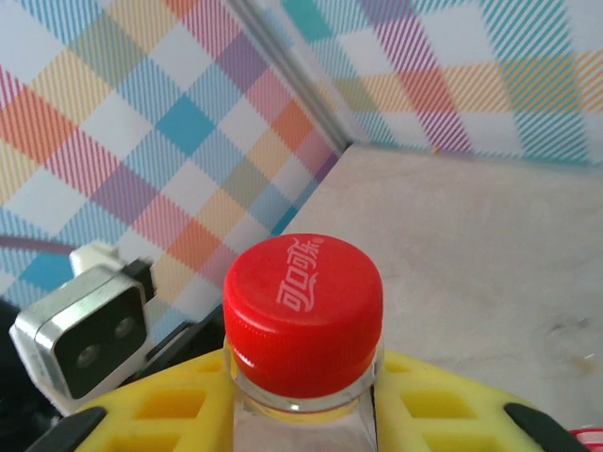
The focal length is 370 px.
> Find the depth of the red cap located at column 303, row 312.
2.5 in
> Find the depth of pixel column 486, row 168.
23.6 in
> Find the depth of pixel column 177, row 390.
2.8 in
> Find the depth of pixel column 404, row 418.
2.4 in
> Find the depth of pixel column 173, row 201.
29.0 in
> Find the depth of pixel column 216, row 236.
31.8 in
